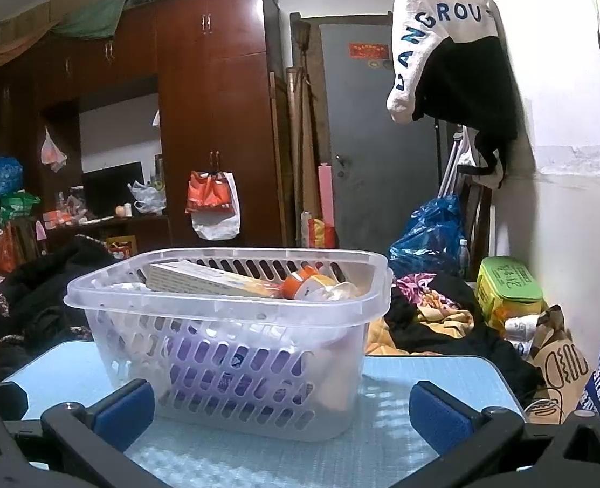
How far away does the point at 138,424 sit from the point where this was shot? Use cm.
10.6 centimetres
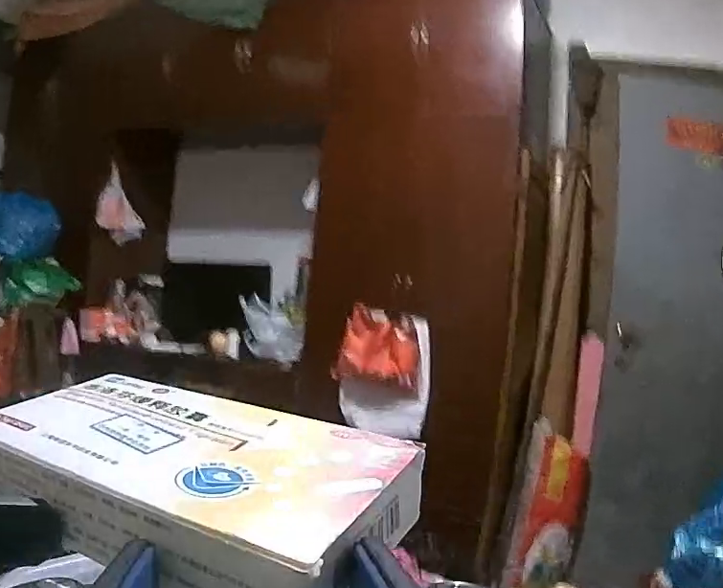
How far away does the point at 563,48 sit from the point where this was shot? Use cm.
292.2 centimetres
